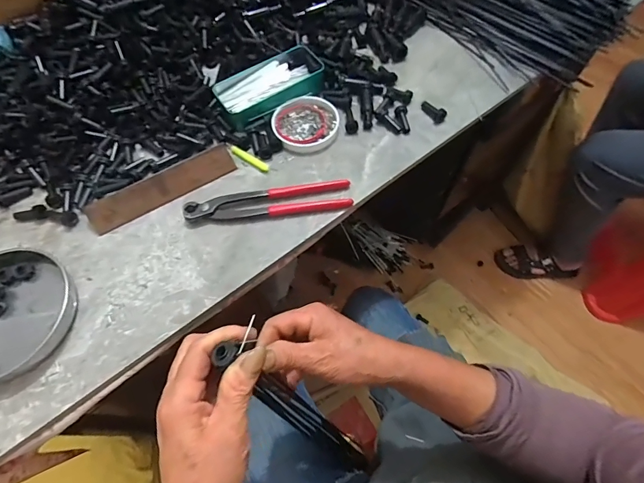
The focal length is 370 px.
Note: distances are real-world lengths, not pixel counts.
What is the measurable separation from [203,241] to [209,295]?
0.071m

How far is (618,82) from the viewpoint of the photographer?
1.285 meters

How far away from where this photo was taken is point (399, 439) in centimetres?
50.1

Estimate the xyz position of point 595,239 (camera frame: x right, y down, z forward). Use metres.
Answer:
(0.860, -0.007, 1.157)

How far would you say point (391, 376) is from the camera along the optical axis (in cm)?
31.0

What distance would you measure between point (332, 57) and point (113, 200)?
370mm

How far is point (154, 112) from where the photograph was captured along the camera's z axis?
52.6cm

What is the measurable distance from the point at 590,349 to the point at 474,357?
377 millimetres

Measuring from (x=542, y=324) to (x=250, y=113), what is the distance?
3.878 ft

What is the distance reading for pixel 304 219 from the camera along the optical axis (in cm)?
44.4

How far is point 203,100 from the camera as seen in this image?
1.724 ft

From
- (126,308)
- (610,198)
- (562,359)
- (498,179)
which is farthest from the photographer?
(498,179)

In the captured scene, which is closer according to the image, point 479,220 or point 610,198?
point 610,198

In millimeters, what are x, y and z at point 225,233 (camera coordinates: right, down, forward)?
(-116, -10, 441)

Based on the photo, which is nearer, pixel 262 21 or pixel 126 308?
pixel 126 308

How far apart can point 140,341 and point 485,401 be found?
1.112 ft

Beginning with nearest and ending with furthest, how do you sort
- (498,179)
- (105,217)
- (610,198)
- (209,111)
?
(105,217) < (209,111) < (610,198) < (498,179)

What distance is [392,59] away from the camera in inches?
22.70

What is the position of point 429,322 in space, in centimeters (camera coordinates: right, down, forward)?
(34.8, 26.3, 119.2)

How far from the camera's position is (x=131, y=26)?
0.592 metres

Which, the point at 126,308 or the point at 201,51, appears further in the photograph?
the point at 201,51

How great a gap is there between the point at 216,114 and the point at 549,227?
1182 mm

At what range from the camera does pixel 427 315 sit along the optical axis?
120.3 centimetres
